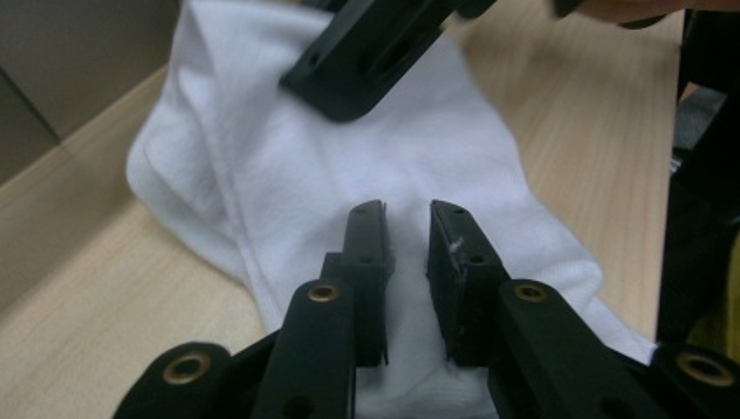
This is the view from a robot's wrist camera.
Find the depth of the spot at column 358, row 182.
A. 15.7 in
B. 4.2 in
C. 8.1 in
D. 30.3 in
B.
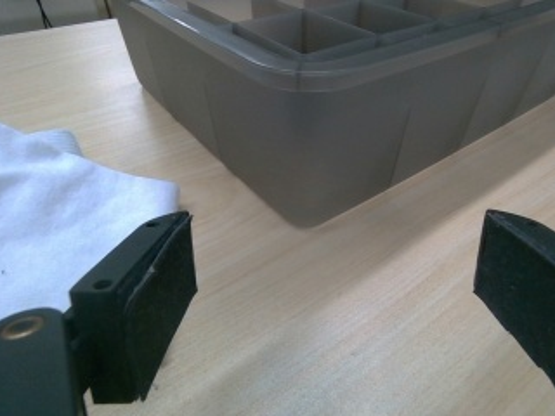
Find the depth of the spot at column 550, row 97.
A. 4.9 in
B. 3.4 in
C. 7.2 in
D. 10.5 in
D.
